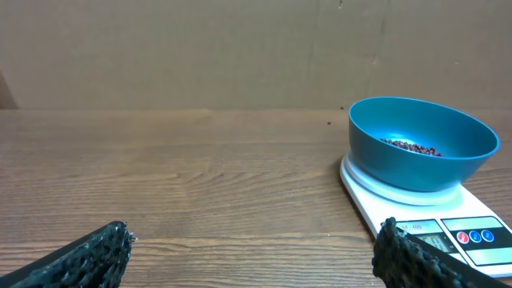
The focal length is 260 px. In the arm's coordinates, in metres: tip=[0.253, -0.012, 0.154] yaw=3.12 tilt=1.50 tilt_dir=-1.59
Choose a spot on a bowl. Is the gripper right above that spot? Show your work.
Bowl: pixel (422, 143)
Spot straight below the gripper: below the picture
Offset right in the picture ≈ 0.253 m
Offset up in the picture ≈ 0.275 m
Picture right, in the arm's axes = (cos(yaw), sin(yaw)) = (cos(3.12), sin(3.12)) = (-1.000, 0.022)
Picture up, in the arm's axes = (-sin(yaw), cos(yaw)) = (-0.022, -1.000)
Move = offset right · picture right + offset up · picture up = 0.253 · (-1.000, 0.022) + 0.275 · (-0.022, -1.000) = (-0.259, -0.269) m
Target = tip + move = (0.253, -0.012) + (-0.259, -0.269) = (-0.006, -0.281) m
Distance to move = √((-0.259)² + (-0.269)²) = 0.373 m
Lined up (within 0.02 m)? 0.373 ≥ 0.02, so no
